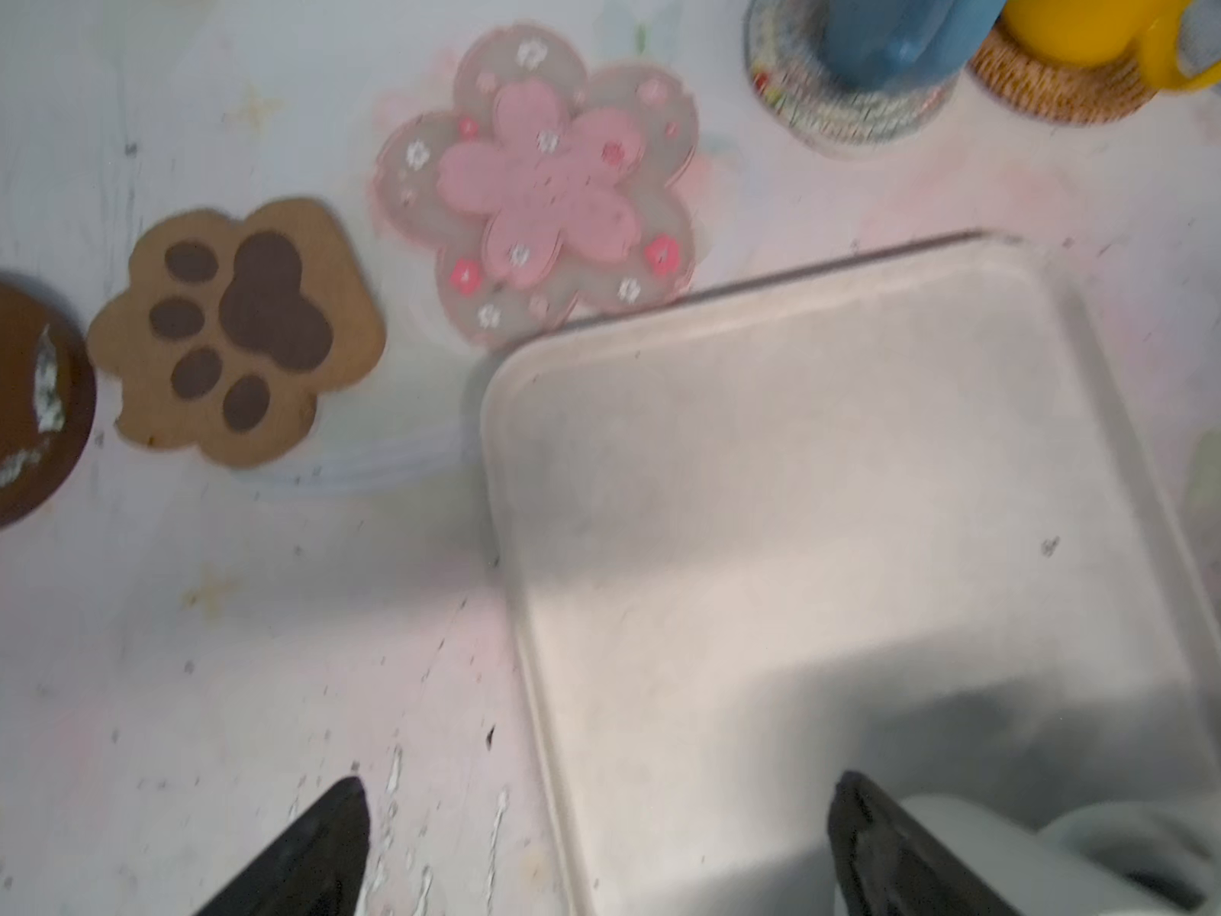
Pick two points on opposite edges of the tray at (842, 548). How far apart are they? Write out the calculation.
Actual size ≈ 28.4 cm
Edge pixels: (529, 696), (1190, 564)
Size in pixels = √((1190 - 529)² + (696 - 564)²) = 674 px
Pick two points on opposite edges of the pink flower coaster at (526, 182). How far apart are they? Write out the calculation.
Actual size ≈ 14.9 cm
Edge pixels: (387, 216), (697, 138)
Size in pixels = √((697 - 387)² + (216 - 138)²) = 320 px
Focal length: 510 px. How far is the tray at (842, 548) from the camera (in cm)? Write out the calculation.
Depth = focal length · actual size / size in pixels = 510 · 28.4 / 674 = 21.5 cm
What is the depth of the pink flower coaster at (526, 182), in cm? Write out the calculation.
Depth = focal length · actual size / size in pixels = 510 · 14.9 / 320 = 23.7 cm
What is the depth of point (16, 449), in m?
0.212
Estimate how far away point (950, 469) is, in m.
0.221
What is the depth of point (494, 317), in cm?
23.0
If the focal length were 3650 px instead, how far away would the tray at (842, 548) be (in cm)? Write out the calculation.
Depth = focal length · actual size / size in pixels = 3650 · 28.4 / 674 = 153.8 cm
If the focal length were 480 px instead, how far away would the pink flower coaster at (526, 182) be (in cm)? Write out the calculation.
Depth = focal length · actual size / size in pixels = 480 · 14.9 / 320 = 22.4 cm
